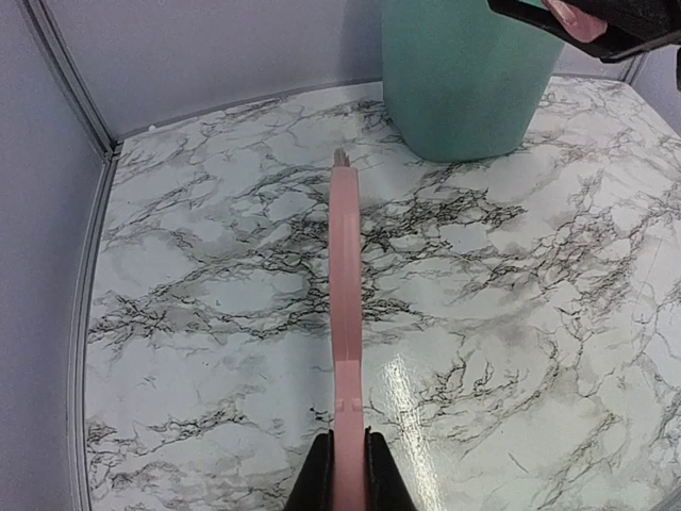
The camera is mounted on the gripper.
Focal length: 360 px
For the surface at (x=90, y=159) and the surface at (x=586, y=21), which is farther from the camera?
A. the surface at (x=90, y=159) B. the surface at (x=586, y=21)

A. the surface at (x=90, y=159)

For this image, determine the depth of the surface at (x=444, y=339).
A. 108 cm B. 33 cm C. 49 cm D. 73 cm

B. 33 cm

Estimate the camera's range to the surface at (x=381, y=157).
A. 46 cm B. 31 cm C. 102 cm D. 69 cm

A. 46 cm

